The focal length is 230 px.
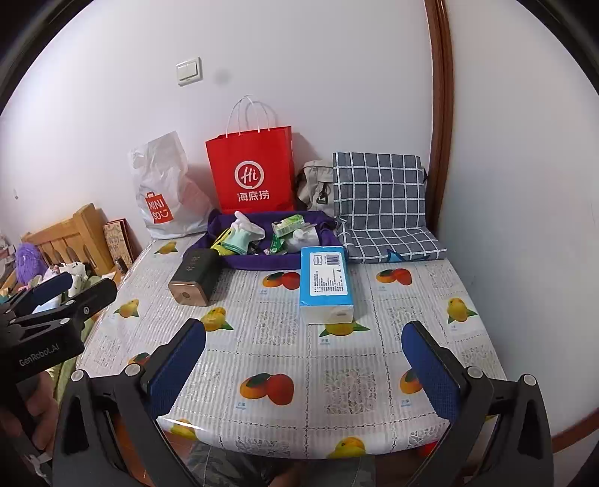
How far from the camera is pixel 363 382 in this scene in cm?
30.5

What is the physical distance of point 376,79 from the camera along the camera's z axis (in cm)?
53.6

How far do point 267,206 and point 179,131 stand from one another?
424mm

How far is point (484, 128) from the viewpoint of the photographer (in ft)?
1.326

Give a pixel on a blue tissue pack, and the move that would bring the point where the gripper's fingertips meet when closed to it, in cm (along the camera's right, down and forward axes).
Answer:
(327, 283), offset (3.9, 1.3, 27.4)

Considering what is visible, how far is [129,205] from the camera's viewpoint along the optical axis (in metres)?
0.776

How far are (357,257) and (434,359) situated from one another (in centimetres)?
43.7

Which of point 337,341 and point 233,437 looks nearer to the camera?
point 233,437

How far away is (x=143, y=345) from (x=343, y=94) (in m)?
0.834

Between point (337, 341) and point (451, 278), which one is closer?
point (337, 341)

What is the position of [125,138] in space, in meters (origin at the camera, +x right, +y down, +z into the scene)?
(-0.688, -0.450, 0.602)

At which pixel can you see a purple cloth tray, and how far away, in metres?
(240,260), 0.515 metres

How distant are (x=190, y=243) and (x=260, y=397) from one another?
1.640 feet

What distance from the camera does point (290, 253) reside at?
0.560 metres

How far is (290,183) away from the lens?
2.064ft

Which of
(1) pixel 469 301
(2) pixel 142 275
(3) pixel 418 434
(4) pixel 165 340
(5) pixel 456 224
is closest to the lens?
(3) pixel 418 434

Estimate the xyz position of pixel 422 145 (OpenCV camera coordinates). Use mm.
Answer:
(407, -378, 655)

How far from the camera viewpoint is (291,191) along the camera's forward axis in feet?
2.121

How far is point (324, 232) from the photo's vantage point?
0.567 m
